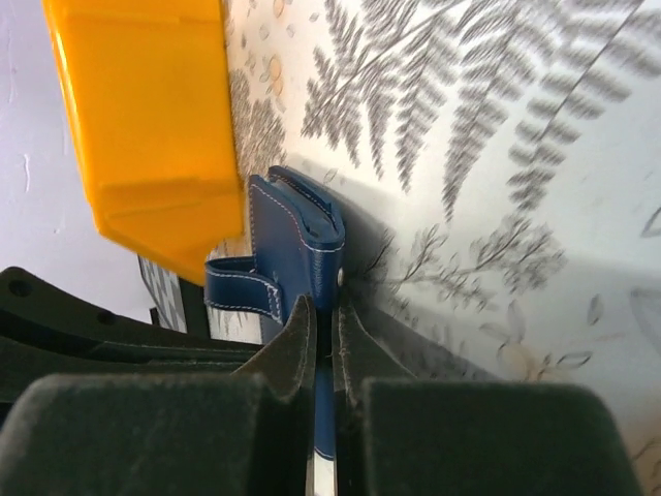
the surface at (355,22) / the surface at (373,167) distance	46 mm
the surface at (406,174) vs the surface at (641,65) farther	the surface at (406,174)
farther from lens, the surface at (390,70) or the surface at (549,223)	the surface at (390,70)
